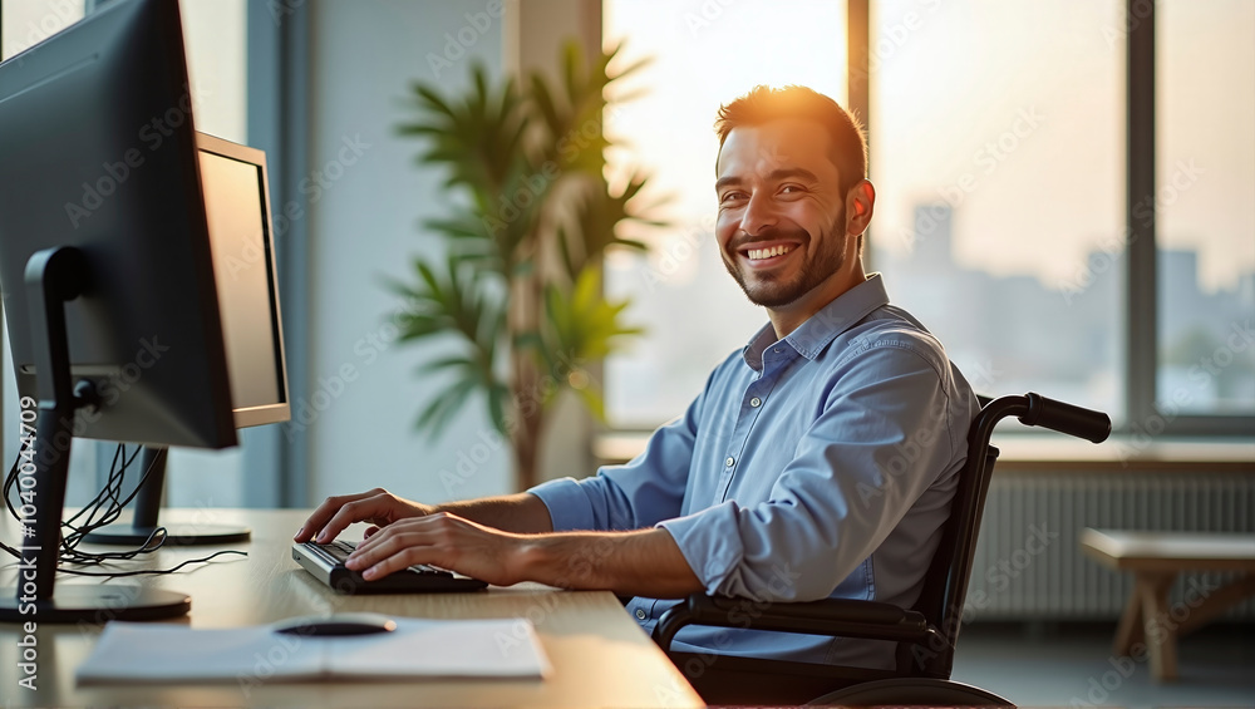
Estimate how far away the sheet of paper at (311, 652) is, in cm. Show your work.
Edge pixels: (89, 652), (542, 646)
Physical size ~ 36.5 cm
Size in pixels = sqrt((542 - 89)**2 + (652 - 646)**2) = 453 px
Focal length ~ 1110 px
Distance from the camera = focal length * physical size / size in pixels = 1110 * 36.5 / 453 = 89.4 cm
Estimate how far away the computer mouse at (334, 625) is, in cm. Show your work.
Edge pixels: (273, 631), (395, 622)
Physical size ~ 10.7 cm
Size in pixels = sqrt((395 - 273)**2 + (631 - 622)**2) = 122 px
Distance from the camera = focal length * physical size / size in pixels = 1110 * 10.7 / 122 = 97.4 cm
